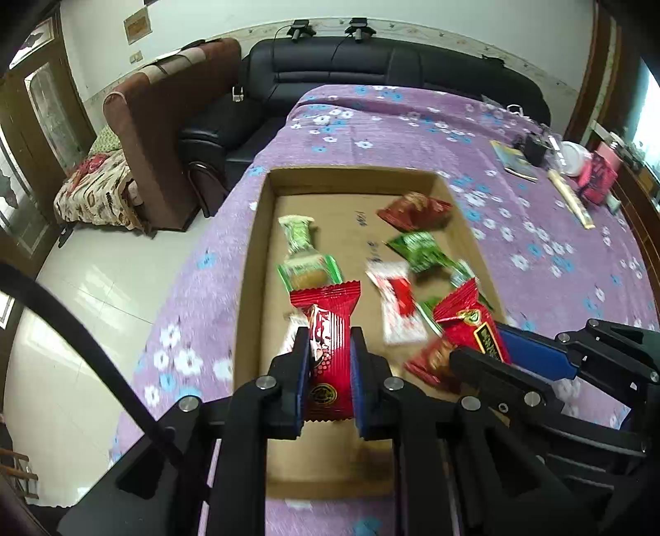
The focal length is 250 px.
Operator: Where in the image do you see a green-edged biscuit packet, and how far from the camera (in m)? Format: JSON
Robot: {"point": [310, 273], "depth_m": 0.209}
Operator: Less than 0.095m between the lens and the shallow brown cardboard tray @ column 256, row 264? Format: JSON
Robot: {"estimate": false}
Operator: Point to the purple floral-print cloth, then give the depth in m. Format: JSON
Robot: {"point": [371, 123], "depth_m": 0.371}
